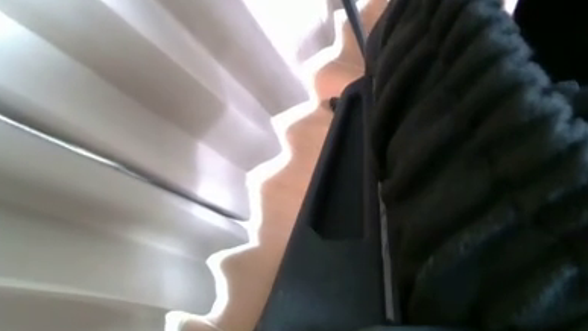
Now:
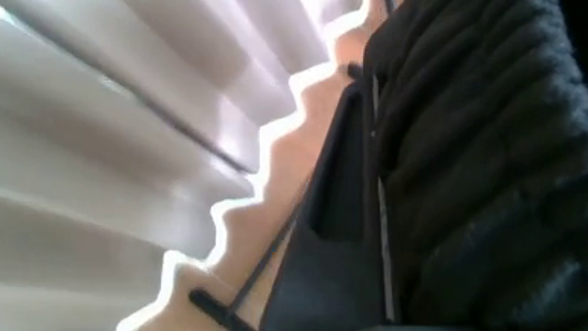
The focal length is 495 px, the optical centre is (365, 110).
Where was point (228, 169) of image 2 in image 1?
[218, 219]
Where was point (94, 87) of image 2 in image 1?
[69, 158]
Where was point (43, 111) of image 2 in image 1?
[18, 190]
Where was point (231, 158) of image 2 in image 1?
[220, 208]
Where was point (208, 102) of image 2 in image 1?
[188, 154]
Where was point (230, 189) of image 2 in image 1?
[223, 238]
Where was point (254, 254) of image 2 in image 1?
[255, 300]
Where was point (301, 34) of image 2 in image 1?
[277, 75]
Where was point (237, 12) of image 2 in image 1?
[208, 63]
